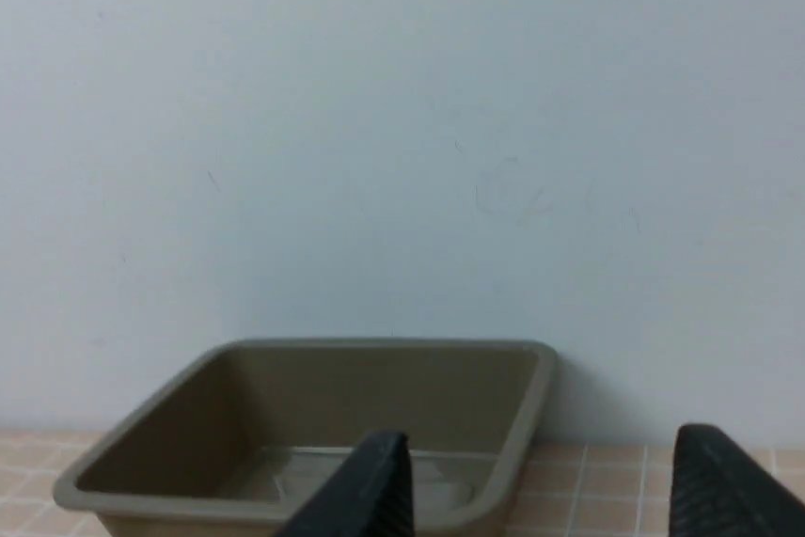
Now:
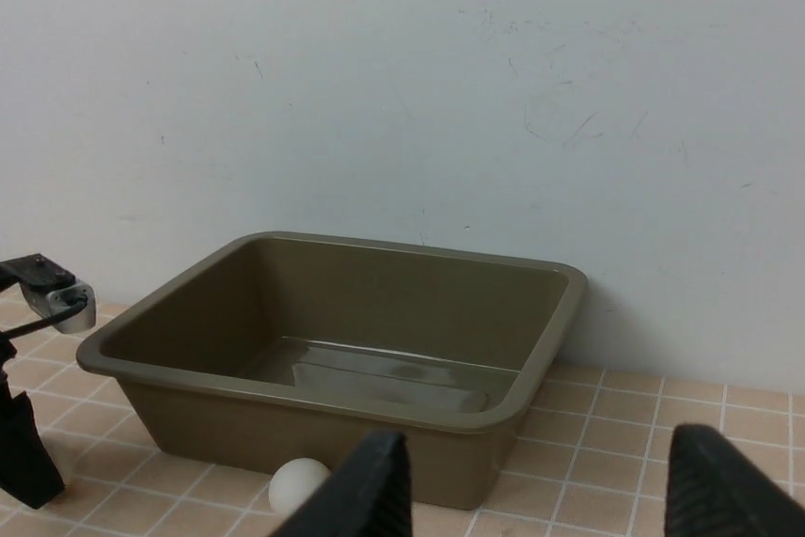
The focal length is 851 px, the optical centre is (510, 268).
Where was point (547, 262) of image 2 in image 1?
[518, 344]
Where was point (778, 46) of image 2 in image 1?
[714, 116]
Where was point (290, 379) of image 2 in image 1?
[274, 493]
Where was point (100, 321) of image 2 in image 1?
[73, 453]
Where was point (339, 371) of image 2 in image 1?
[321, 477]
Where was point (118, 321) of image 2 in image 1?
[92, 451]
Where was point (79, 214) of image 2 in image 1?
[47, 345]
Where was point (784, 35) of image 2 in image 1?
[718, 105]
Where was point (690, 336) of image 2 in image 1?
[667, 402]
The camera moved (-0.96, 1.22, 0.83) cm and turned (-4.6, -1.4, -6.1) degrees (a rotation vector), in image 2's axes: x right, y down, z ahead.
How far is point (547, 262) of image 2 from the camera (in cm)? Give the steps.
In image 1: (518, 344)
Lens distortion: small
Without the rotation = (518, 344) rotated by (4.6, 1.4, 6.1) degrees = (534, 277)
Shift in y = 277 - 262 = 15 px
Pixels from centre = 277 - 268 = 9 px
Depth = (focal length * move down - pixels from centre * move ahead) / shift = (851 * 1.22 - 9 * 0.83) / 15 = (1038.22 - 7.47) / 15 = 1030.75 / 15 = 68.7 cm
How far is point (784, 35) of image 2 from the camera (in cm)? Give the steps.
In image 1: (718, 105)
Lens distortion: small
Without the rotation = (718, 105) rotated by (4.6, 1.4, 6.1) degrees = (764, 57)
Shift in y = 57 - 35 = 22 px
Pixels from centre = 57 - 268 = -211 px
Depth = (focal length * move down - pixels from centre * move ahead) / shift = (851 * 1.22 - (-211) * 0.83) / 22 = (1038.22 - (-175.13)) / 22 = 1213.35 / 22 = 55.2 cm
